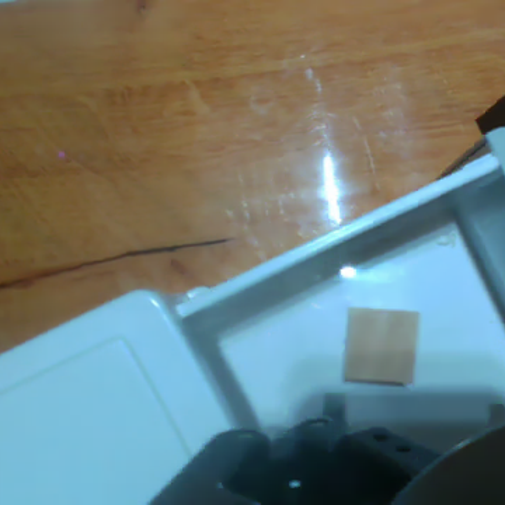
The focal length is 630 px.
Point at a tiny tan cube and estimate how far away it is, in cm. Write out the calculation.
Position in the image: (382, 330)
Edge pixels: (378, 382), (384, 310)
Size in the image = sqrt((384 - 378)^2 + (382 - 310)^2) = 72 px
Real size: about 3.6 cm
Distance from the camera = focal length * real size / size in the image = 630 * 3.6 / 72 = 31.5 cm
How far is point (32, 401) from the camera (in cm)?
22.3
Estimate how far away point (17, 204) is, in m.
0.42
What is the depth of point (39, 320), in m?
0.42
